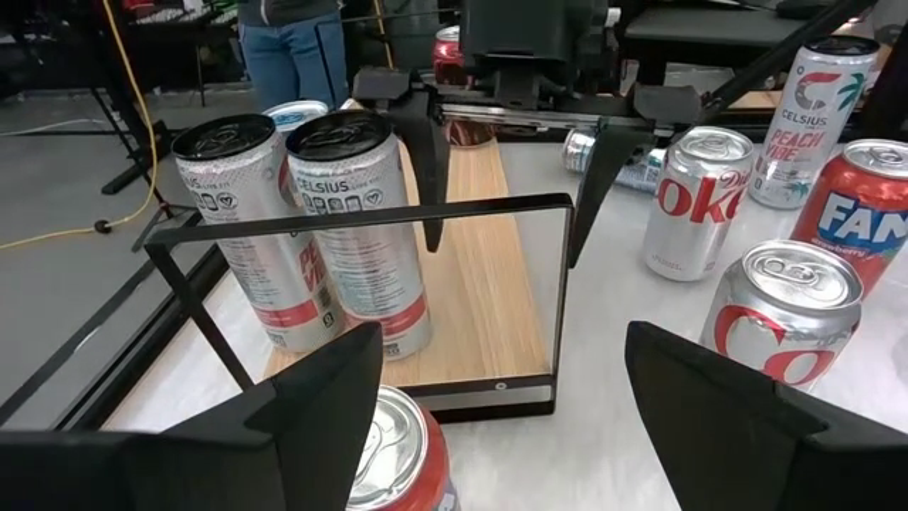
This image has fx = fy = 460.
Which side of the fingers is the red can at pixel (853, 219) on, and how far over? Answer: right by 26 centimeters
Which side of the fingers is the silver can at pixel (704, 176) on, and how far over? Answer: right by 17 centimeters
Which side of the fingers is the black-topped can at pixel (342, 146) on, and how far over? Answer: left by 7 centimeters
how about the black-topped can at pixel (342, 146), up or down from the gripper's centerline in the gripper cam? Answer: up
